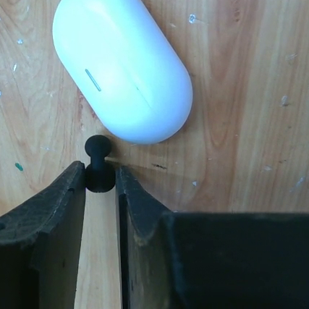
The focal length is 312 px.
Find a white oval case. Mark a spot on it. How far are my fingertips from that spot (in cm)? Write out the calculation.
Where the fingertips would meet: at (99, 171), depth ≈ 14.9 cm
White oval case: at (121, 59), depth ≈ 10.9 cm
Ahead = object depth - fingertip depth = 10.9 - 14.9 = -4.0 cm
Right of the fingertips ≈ 0.9 cm
Down from the fingertips ≈ -4.4 cm
Total distance = √(ahead² + right² + down²) = √((-4.0)² + 0.9² + (-4.4)²) = 6.0 cm
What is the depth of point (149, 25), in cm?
10.9
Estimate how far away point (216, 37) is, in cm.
11.5
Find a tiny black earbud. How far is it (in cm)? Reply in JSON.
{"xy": [98, 152], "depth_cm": 14.6}
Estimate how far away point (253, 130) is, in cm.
12.0
